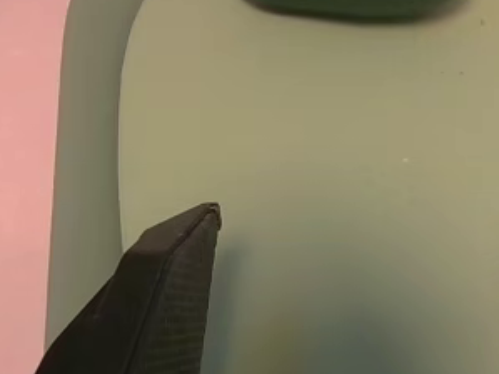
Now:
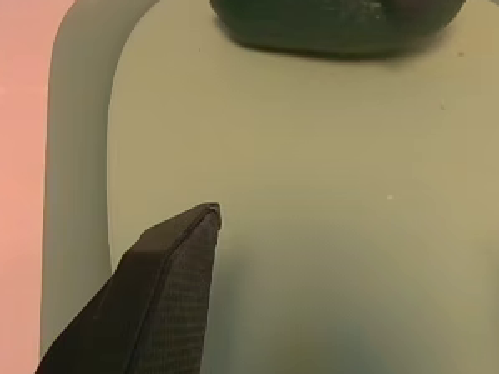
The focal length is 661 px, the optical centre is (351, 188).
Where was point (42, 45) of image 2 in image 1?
[57, 10]
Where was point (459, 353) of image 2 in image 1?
[474, 315]
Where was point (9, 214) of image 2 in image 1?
[20, 172]
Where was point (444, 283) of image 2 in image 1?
[460, 245]
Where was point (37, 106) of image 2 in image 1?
[51, 68]
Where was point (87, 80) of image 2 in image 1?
[101, 44]
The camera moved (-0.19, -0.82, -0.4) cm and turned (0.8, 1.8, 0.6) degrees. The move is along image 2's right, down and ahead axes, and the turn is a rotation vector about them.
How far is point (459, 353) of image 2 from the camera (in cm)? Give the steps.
Same point in image 1: (474, 315)
Lens distortion: small
Corrected for the turn = (474, 315) rotated by (-0.8, -1.8, -0.6) degrees = (454, 323)
Parallax in y = 323 − 353 = -30 px
Pixels from centre = 323 − 188 = 135 px
Depth = (focal length × move down − pixels from centre × move ahead) / parallax = (661 × (-0.82) − 135 × (-0.4)) / (-30) = (-542.02 − (-54)) / (-30) = -488.02 / (-30) = 16.3 cm
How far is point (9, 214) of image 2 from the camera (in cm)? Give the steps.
Same point in image 1: (20, 172)
Lens distortion: small
Corrected for the turn = (20, 172) rotated by (-0.8, -1.8, -0.6) degrees = (-6, 185)
Parallax in y = 185 − 214 = -29 px
Pixels from centre = 185 − 188 = -3 px
Depth = (focal length × move down − pixels from centre × move ahead) / parallax = (661 × (-0.82) − (-3) × (-0.4)) / (-29) = (-542.02 − 1.2) / (-29) = -543.22 / (-29) = 18.7 cm
